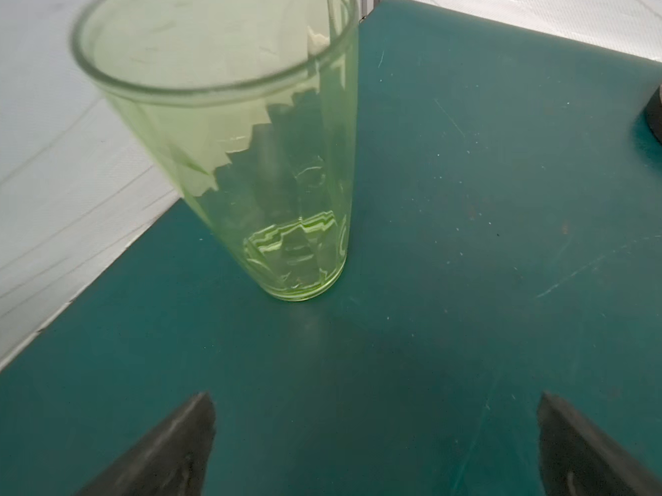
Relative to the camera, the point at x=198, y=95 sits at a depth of 9.7 cm.
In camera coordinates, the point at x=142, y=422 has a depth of 18.0 cm.
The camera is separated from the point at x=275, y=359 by 18.6 cm.
